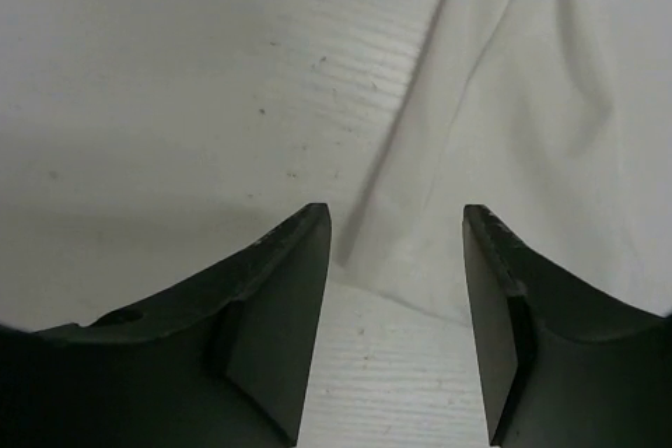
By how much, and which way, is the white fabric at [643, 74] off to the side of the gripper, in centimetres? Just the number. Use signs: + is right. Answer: 10.7
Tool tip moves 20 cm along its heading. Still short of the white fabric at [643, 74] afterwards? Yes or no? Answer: no
